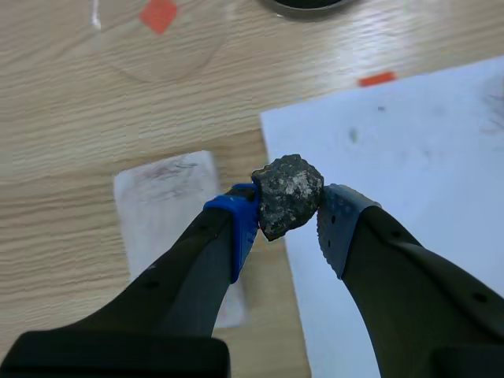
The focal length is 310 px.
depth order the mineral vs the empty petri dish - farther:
the empty petri dish
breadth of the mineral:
0.028 m
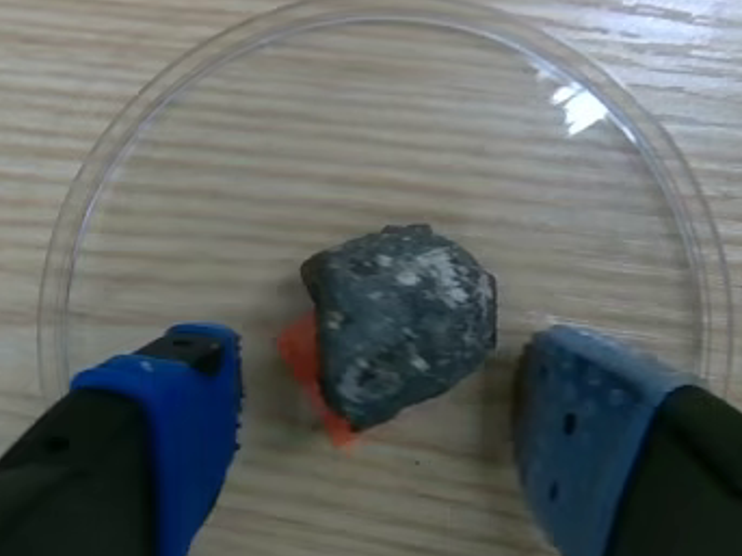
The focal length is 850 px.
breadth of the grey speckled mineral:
0.021 m
